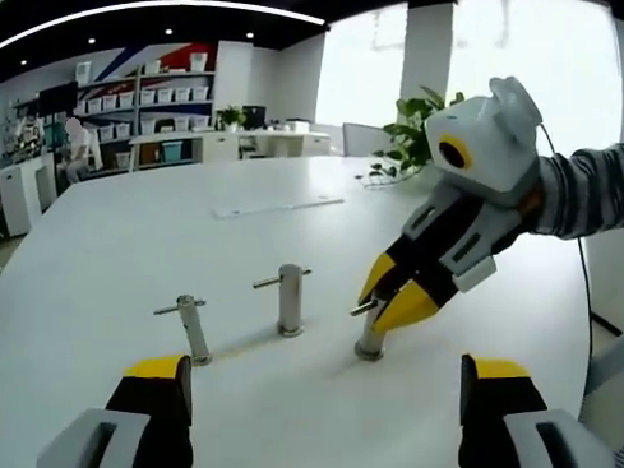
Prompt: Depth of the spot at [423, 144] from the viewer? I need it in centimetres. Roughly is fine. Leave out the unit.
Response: 76

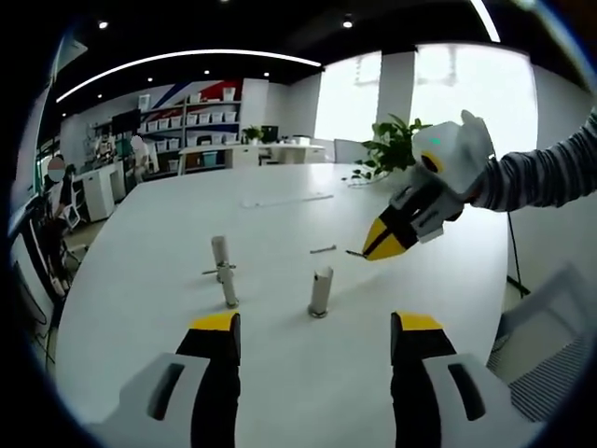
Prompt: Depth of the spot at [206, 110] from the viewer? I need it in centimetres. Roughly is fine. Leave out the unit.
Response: 396

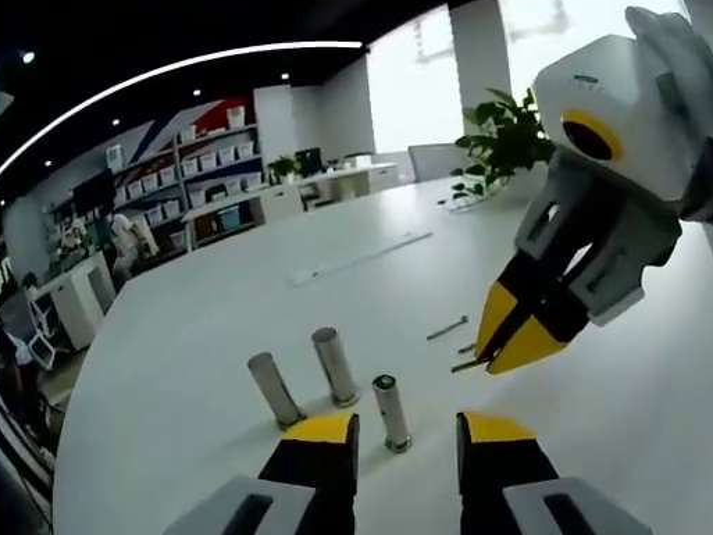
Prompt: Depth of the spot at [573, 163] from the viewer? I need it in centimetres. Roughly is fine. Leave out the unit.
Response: 12

